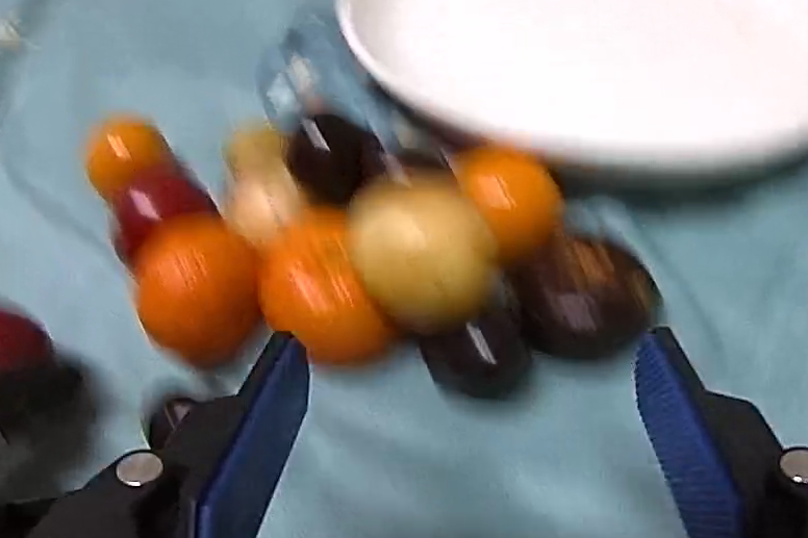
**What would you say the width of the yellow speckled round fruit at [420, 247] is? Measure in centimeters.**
3.5 cm.

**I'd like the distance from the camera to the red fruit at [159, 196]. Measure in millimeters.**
200 mm.

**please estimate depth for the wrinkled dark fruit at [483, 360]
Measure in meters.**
0.169 m.

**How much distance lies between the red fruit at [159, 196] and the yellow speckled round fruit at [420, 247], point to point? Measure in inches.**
4.1 in.

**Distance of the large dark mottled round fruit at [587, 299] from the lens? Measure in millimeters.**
183 mm.

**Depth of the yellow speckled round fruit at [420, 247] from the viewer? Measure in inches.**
6.2 in.

